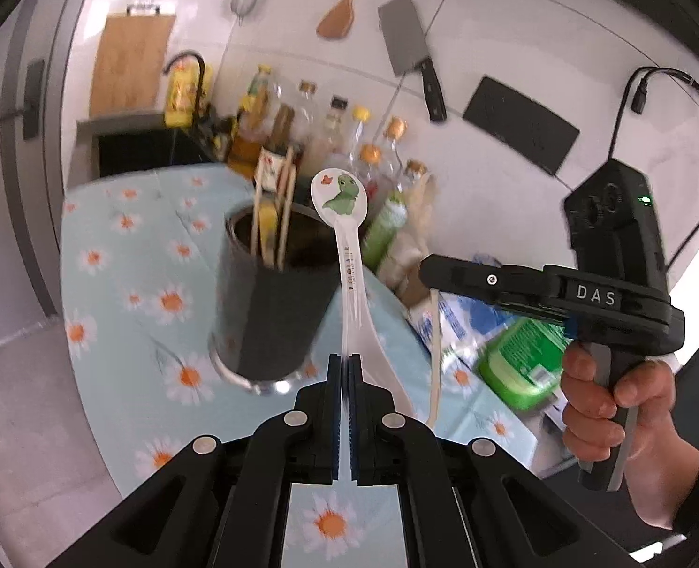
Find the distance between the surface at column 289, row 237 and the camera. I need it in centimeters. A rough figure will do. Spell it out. Twenty-seven centimetres.
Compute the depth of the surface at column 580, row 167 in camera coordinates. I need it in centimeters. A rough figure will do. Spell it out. Twenty-nine centimetres.
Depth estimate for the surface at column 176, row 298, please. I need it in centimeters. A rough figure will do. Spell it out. Thirty-two centimetres.
